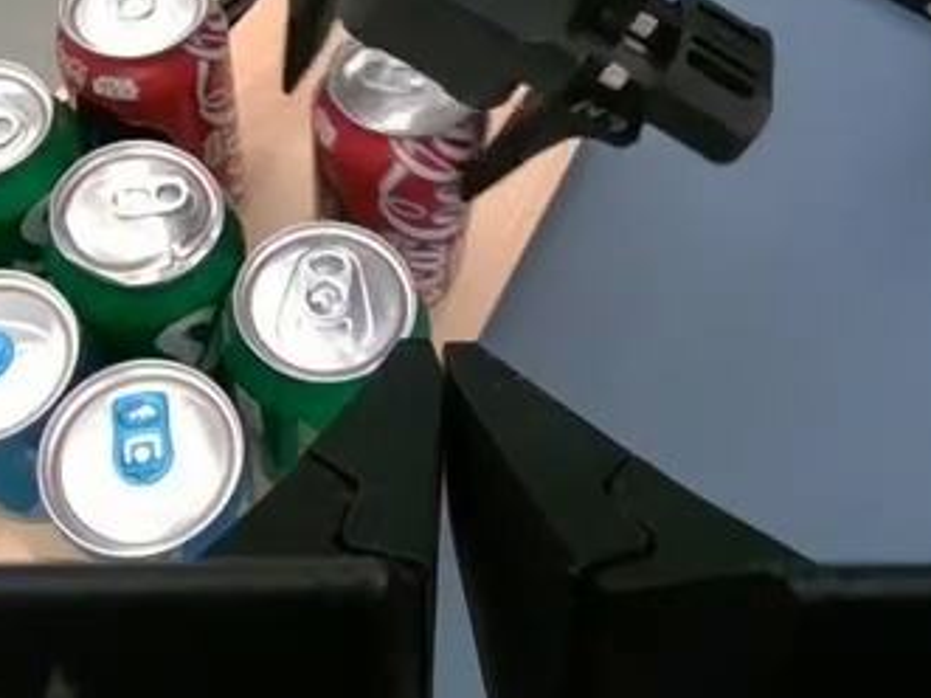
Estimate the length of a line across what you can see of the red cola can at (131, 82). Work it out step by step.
Physical size ~ 6.0 cm
Endpoints: (71, 89), (231, 72)
Size in the image = sqrt((231 - 71)**2 + (89 - 72)**2) = 161 px
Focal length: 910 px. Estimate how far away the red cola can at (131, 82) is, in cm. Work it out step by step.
Depth = focal length * physical size / size in the image = 910 * 6.0 / 161 = 33.9 cm
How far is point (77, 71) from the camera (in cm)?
33.8
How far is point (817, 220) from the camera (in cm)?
49.7
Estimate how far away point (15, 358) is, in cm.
24.9
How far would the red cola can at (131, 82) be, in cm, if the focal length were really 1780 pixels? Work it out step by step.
Depth = focal length * physical size / size in the image = 1780 * 6.0 / 161 = 66.3 cm
